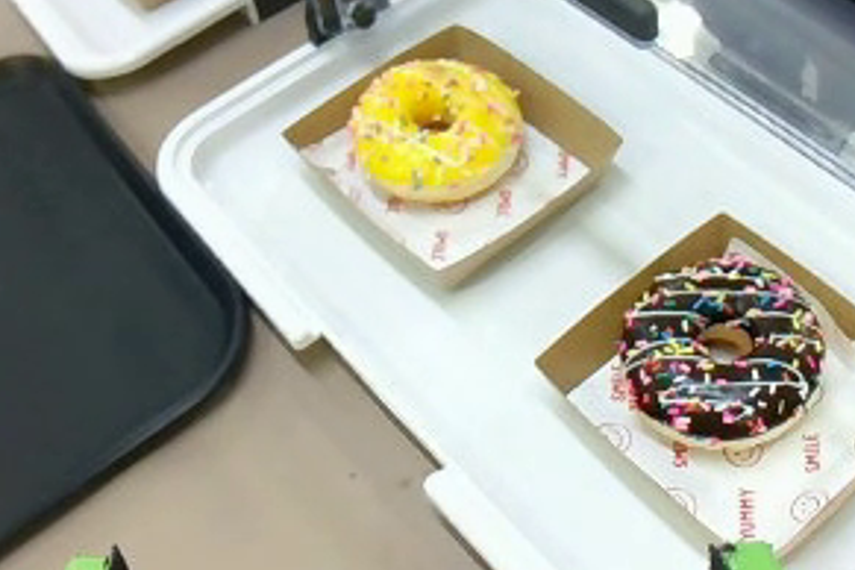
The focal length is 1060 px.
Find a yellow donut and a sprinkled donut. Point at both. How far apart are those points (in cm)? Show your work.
Yellow donut: pixel (439, 124), depth ≈ 57.5 cm
Sprinkled donut: pixel (727, 304), depth ≈ 46.8 cm
Difference in the image plane ≈ 16.2 cm
Depth difference = 57.5 − 46.8 = 10.7 cm
Straight-line distance = √(difference in the image plane² + depth difference²) = √(16.2² + 10.7²) = 19.4 cm
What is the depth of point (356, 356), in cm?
50.2
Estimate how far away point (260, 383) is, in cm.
52.2
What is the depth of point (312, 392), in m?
0.516
